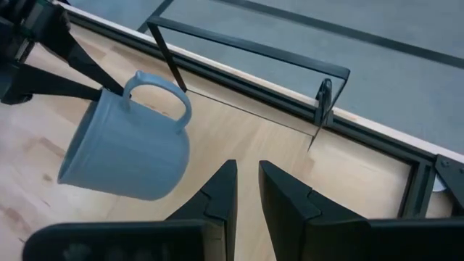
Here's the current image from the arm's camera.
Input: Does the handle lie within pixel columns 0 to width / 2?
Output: Yes.
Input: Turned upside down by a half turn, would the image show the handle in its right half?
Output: Yes.
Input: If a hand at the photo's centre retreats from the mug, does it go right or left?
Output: Right.
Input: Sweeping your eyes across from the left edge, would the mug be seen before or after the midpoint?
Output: Before.
